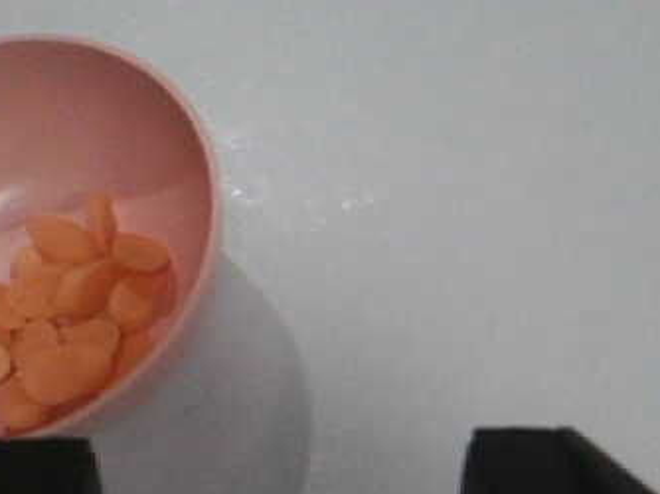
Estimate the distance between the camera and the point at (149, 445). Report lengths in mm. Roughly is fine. About 301 millimeters.
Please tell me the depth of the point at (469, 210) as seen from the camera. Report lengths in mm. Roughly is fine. About 328 millimeters.
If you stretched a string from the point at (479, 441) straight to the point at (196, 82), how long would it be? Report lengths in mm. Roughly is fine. About 276 millimeters.
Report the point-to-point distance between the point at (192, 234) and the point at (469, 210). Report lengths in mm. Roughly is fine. About 93 millimeters.
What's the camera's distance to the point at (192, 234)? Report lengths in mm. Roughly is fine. About 306 millimeters.
